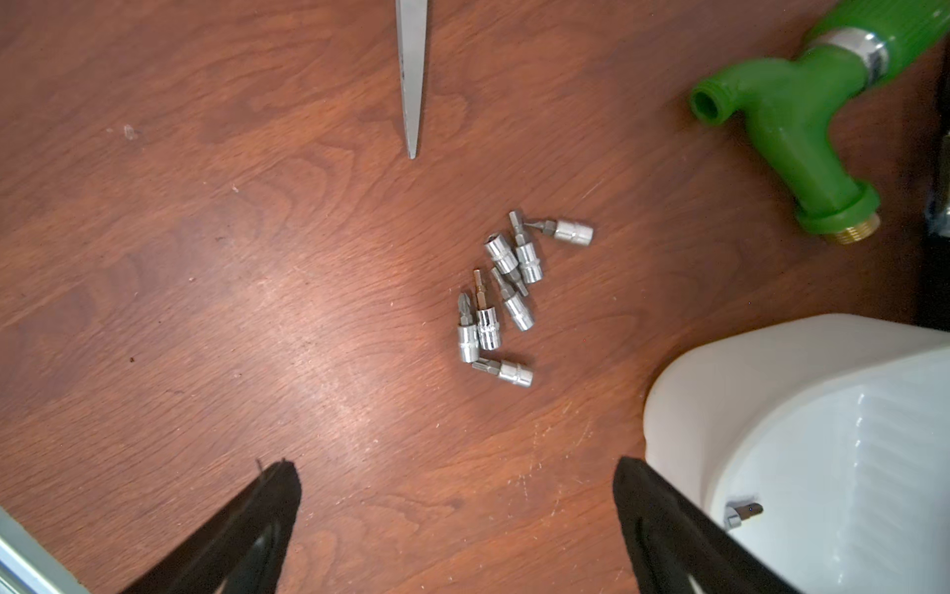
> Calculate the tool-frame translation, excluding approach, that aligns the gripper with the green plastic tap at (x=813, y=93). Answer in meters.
You'd move 0.152 m right and 0.095 m up.
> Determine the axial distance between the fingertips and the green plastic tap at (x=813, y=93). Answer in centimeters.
Approximately 10.3 cm.
